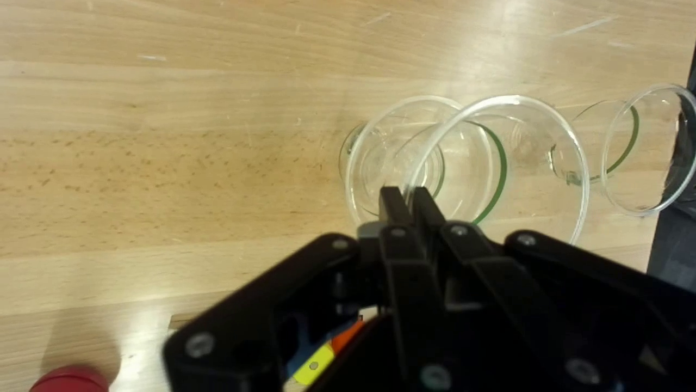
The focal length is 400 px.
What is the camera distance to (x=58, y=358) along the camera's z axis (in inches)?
11.35

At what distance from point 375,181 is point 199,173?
0.127m

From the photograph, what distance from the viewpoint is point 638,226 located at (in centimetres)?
42.1

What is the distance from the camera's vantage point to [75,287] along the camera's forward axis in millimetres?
282

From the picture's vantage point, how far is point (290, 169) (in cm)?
30.6

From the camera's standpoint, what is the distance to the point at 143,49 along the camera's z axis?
0.266m

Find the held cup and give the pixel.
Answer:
(535, 163)

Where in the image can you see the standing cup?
(375, 157)

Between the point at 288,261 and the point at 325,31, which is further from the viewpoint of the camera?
the point at 325,31

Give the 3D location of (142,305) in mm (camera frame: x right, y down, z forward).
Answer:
(-153, 80, 296)

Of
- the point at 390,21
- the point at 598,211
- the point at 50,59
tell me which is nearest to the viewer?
the point at 50,59

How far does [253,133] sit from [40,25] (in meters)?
0.143

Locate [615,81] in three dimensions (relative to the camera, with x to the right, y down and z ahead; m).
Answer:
(0.250, -0.109, 0.376)

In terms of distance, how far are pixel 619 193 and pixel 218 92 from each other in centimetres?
39.2

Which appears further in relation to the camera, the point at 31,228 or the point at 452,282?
the point at 31,228

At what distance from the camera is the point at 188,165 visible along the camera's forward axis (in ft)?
0.939

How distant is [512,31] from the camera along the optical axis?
337mm

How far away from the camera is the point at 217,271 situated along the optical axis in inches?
12.02

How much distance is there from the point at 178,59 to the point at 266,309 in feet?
0.782
